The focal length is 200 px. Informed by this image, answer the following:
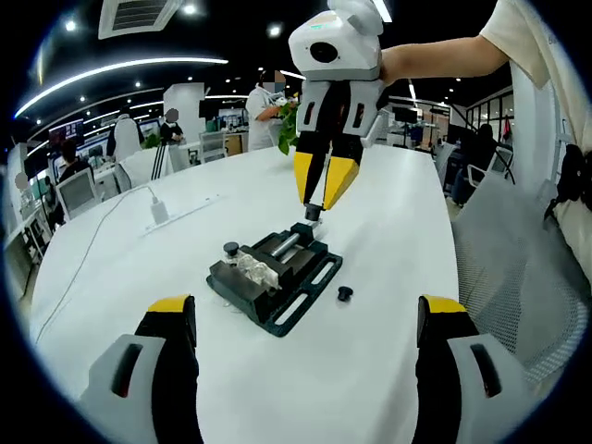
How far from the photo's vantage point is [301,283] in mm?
236

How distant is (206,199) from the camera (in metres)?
0.52

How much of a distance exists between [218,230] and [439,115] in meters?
6.41

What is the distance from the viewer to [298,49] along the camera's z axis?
0.12 m

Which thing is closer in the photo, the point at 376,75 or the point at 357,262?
the point at 376,75

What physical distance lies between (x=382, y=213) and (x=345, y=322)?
299 mm

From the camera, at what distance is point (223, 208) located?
0.46 m

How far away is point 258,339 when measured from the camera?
0.17 m

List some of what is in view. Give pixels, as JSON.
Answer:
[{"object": "mesh chair", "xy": [518, 268]}]

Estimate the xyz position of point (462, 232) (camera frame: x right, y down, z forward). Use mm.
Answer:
(337, 38, 313)

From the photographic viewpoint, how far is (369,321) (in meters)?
0.19

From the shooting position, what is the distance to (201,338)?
0.16 metres

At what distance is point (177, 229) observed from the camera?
14.45 inches

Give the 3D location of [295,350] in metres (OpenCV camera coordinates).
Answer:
(-0.007, 0.133, 0.160)

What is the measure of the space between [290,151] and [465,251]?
44.99 inches

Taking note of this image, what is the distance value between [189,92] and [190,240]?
5.61m

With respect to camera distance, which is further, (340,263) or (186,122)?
(186,122)

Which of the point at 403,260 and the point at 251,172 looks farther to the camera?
the point at 251,172
